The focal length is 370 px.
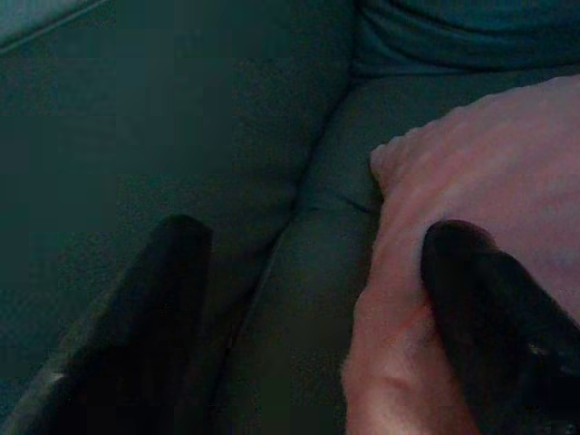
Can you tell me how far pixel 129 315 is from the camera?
0.201ft

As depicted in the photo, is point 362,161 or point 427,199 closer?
point 427,199

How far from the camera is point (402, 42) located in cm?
42.7

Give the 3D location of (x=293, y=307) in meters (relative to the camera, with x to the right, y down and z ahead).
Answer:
(0.001, 0.046, 0.191)

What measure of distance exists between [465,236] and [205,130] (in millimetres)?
147

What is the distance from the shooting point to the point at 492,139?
13.5 centimetres

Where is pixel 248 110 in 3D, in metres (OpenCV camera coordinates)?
(-0.027, -0.067, 0.228)

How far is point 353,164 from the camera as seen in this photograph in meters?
0.28

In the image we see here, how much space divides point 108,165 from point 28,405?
0.12 m

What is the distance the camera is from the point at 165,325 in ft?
0.22

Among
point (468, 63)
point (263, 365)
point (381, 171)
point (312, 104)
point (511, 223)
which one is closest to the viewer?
point (511, 223)

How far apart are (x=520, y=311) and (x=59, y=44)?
0.728 ft

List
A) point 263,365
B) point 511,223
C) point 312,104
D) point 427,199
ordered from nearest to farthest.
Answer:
point 511,223 → point 427,199 → point 263,365 → point 312,104

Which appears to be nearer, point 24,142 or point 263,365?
point 24,142

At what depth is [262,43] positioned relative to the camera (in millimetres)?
257

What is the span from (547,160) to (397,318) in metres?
0.07

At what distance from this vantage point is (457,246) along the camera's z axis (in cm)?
8.6

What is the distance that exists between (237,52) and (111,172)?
0.13 m

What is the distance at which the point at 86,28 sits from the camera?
19.7 centimetres

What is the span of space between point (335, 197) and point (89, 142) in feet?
0.51

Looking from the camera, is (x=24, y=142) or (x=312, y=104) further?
(x=312, y=104)

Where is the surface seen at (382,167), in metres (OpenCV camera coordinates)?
(0.060, -0.034, 0.245)

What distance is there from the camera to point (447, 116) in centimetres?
20.8
